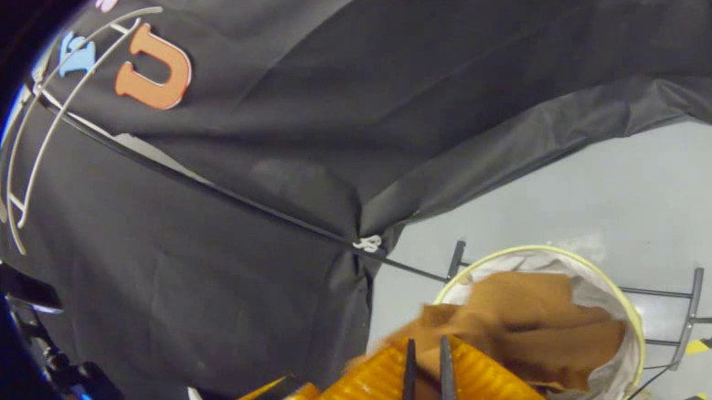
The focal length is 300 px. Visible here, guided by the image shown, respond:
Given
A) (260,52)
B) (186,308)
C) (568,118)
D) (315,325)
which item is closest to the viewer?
(260,52)

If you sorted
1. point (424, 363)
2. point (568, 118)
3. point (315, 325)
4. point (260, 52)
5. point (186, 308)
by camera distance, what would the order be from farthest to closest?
point (315, 325) → point (186, 308) → point (568, 118) → point (260, 52) → point (424, 363)

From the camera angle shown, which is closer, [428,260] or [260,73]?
[260,73]

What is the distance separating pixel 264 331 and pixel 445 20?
1.300 meters

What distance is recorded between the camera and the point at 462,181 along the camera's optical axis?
3.089 ft

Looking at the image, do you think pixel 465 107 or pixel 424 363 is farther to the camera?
pixel 465 107

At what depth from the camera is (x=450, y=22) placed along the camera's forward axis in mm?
513

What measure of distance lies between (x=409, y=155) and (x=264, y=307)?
2.713 ft

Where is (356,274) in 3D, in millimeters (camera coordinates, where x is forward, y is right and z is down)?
(1108, -3, 326)

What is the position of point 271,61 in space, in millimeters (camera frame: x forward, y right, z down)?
(584, -211, -355)

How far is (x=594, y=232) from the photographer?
0.633 m

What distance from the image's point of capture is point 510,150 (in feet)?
2.814

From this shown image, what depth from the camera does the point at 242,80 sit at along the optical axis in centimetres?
61.4

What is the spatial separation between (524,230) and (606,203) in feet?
0.972

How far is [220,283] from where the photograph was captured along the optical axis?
36.75 inches

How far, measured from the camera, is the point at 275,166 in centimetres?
82.0

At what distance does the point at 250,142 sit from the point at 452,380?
2.621 feet

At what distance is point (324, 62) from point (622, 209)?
0.915 meters

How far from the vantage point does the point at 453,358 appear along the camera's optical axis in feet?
0.339

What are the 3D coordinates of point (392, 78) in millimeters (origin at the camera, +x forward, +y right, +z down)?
(648, 72, -331)

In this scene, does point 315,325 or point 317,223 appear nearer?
point 317,223

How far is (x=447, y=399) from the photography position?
0.233ft

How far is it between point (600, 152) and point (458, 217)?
0.601 meters
